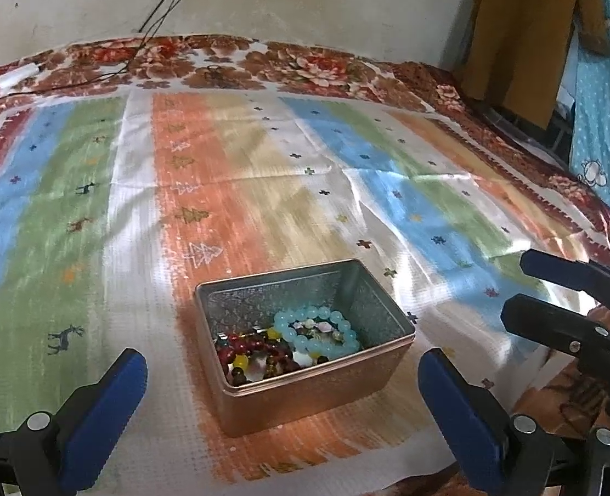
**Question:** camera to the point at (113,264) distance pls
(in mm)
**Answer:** around 298 mm

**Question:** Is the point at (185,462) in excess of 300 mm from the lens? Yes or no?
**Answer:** no

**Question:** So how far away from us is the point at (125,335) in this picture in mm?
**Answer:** around 243 mm

